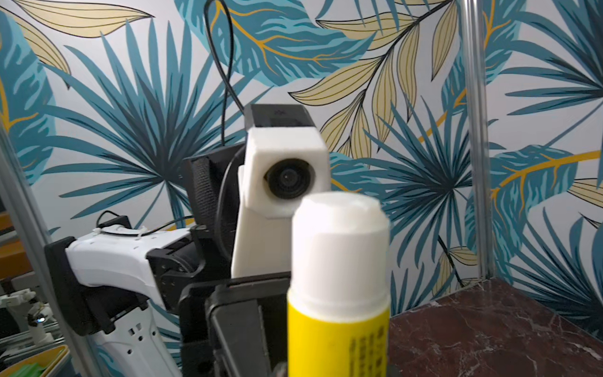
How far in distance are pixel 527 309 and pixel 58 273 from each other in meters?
0.902

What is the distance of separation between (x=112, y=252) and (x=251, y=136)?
0.973 ft

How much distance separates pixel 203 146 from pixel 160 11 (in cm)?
24.4

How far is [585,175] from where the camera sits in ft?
1.864

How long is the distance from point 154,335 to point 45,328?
89.5 centimetres

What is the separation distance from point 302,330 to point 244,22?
2.266 ft

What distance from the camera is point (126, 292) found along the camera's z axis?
451 millimetres

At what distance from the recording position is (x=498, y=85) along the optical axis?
722 mm

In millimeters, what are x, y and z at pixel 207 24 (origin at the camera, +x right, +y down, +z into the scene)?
(-168, -277, 607)

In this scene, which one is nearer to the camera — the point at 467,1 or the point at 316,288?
the point at 316,288

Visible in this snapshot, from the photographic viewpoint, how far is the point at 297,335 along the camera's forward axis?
0.073 meters

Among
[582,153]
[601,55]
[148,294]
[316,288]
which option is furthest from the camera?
[582,153]

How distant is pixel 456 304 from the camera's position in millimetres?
786

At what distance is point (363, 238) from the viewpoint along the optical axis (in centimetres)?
6.5

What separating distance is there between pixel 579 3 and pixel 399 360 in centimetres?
72.9

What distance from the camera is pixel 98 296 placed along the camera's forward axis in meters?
0.426

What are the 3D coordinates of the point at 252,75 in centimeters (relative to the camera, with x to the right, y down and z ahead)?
(-9.9, -22.0, 68.6)

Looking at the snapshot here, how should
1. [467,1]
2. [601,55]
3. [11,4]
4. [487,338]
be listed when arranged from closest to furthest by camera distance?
[601,55] < [11,4] < [487,338] < [467,1]

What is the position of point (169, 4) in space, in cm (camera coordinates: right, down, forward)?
(-24.4, -32.1, 63.5)

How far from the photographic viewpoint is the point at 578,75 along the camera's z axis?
54.4 centimetres

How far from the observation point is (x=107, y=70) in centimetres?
64.2

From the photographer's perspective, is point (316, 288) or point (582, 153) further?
point (582, 153)

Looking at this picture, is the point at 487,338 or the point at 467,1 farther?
the point at 467,1
